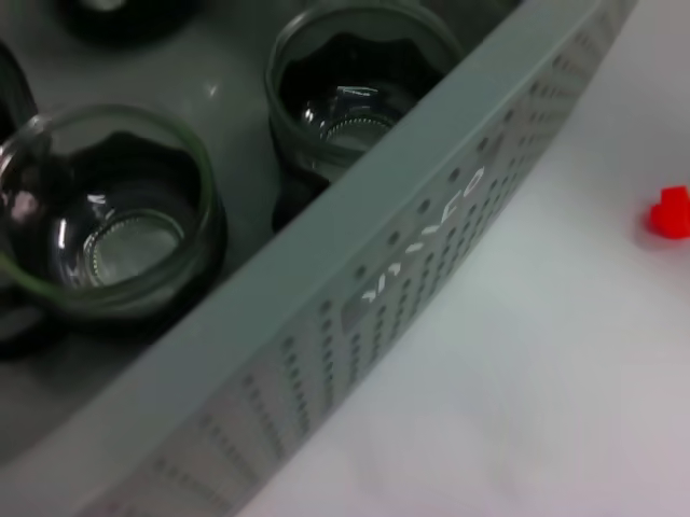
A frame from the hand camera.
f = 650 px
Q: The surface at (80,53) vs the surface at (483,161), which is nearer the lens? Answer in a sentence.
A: Depth-wise, of the surface at (80,53) and the surface at (483,161), the nearer is the surface at (483,161).
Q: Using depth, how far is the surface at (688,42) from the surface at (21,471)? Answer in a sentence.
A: Taking depth into account, the surface at (688,42) and the surface at (21,471) are 12.9 inches apart.
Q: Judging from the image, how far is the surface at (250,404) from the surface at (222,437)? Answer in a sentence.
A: Going straight from the surface at (250,404) to the surface at (222,437) covers 0.3 inches.
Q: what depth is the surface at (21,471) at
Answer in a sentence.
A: From the lens, the surface at (21,471) is about 3.1 inches away.
